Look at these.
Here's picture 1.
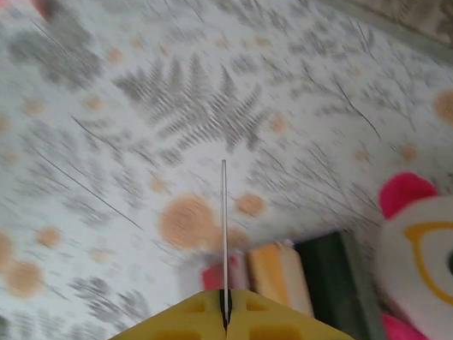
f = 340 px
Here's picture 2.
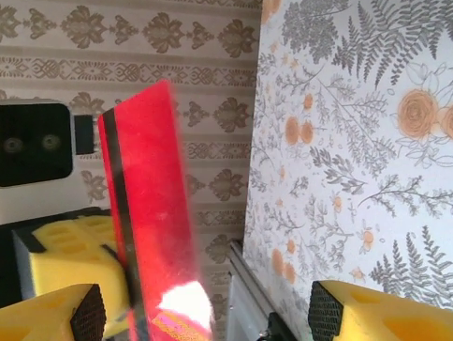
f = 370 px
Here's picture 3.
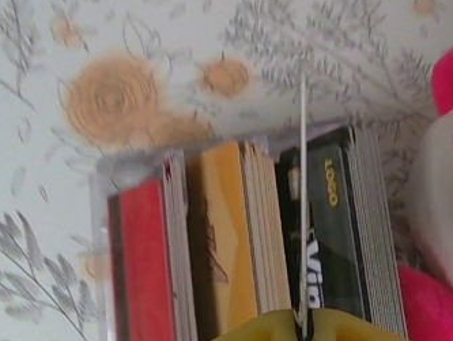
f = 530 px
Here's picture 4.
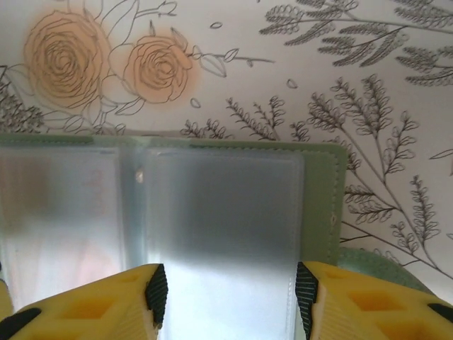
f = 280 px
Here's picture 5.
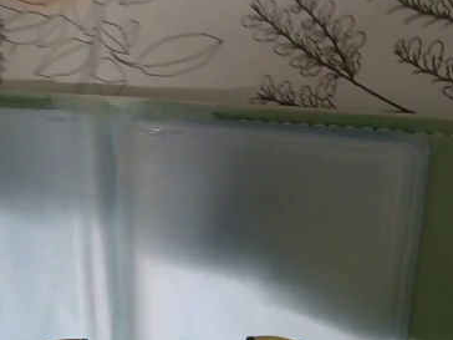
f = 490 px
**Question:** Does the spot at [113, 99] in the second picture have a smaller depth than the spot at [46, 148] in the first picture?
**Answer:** no

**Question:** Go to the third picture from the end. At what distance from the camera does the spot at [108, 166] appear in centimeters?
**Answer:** 26.3

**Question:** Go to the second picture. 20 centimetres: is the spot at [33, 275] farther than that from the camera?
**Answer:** no

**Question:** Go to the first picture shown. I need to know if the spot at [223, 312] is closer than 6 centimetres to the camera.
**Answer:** no

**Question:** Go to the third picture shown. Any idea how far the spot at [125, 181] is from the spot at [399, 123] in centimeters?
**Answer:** 13.5

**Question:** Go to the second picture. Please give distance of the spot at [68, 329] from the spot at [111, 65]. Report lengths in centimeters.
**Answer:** 61.2

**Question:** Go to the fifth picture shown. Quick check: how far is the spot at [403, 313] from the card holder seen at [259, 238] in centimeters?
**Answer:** 3.2

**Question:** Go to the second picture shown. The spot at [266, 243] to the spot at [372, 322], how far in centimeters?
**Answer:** 55.0

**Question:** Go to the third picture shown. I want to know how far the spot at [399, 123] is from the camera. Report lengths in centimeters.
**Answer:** 25.2

